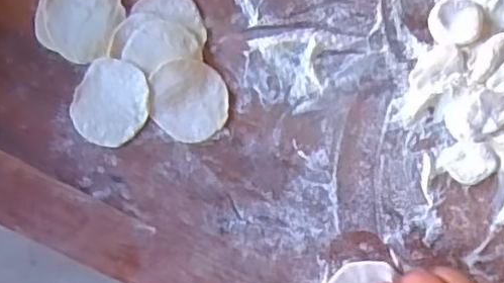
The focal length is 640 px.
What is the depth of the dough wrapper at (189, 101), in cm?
49.8
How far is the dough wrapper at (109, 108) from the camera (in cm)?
50.0
